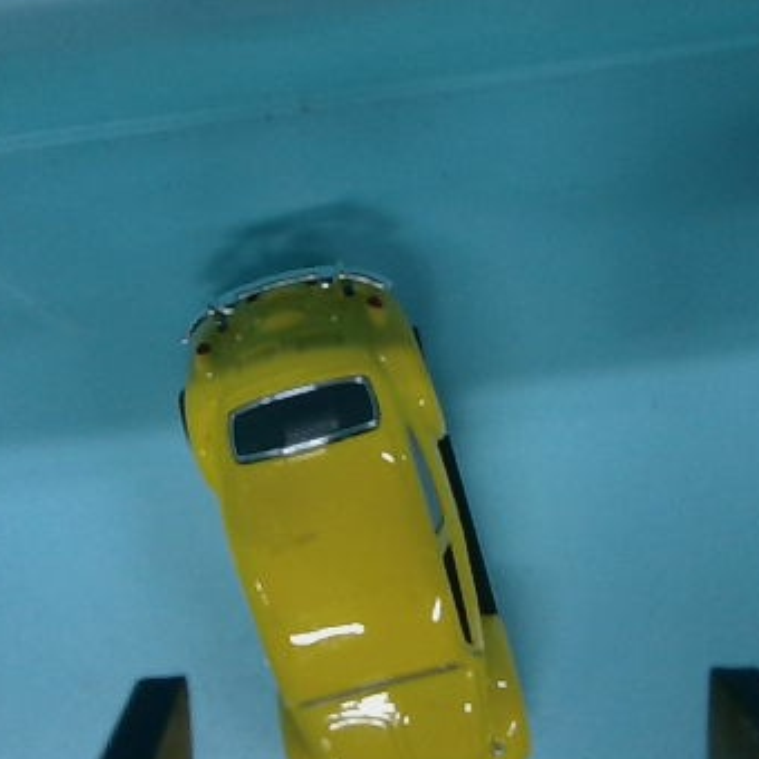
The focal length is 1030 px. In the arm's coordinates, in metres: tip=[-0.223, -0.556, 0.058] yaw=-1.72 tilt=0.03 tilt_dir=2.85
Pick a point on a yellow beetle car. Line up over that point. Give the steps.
Yellow beetle car: at (344, 570)
Where the gripper would land: (437, 651)
Gap right in the image ≈ -0.017 m
Gap up in the image ≈ 0.016 m
Image right, in the arm's axes = (cos(yaw), sin(yaw)) = (cos(-1.72), sin(-1.72)) = (-0.149, -0.989)
Image up, in the arm's axes = (-sin(yaw), cos(yaw)) = (0.989, -0.149)
Move = gap right × image right + gap up × image up = -0.017 × (-0.149, -0.989) + 0.016 × (0.989, -0.149) = (0.018, 0.014) m
New position = tip + move = (-0.223, -0.556) + (0.018, 0.014) = (-0.205, -0.542) m
Length of the move = √(0.018² + 0.014²) = 0.023 m
Lined up already (within 0.02 m)? 0.023 ≥ 0.02, so no
